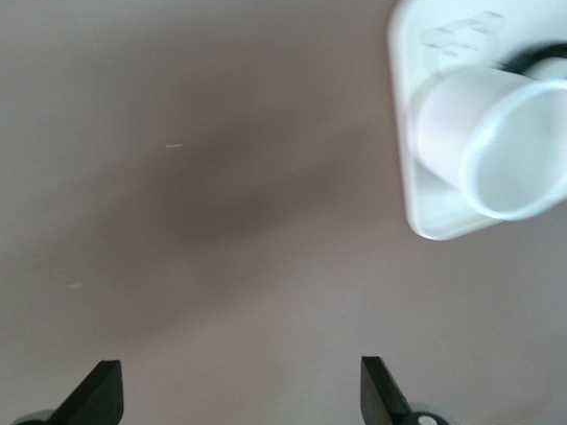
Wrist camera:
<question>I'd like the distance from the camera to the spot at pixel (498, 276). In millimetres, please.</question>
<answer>About 446 mm from the camera.</answer>
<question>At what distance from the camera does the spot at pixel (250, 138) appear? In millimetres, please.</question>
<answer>About 307 mm.</answer>
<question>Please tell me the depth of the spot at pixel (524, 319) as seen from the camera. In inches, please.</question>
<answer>Depth: 19.4 in.</answer>
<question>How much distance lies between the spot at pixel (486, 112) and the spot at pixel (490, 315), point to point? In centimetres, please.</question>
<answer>Close to 31.1 cm.</answer>
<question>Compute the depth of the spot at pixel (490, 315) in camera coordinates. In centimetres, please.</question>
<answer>Somewhere near 47.5 cm.</answer>
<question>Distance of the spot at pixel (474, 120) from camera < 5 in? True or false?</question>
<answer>False.</answer>
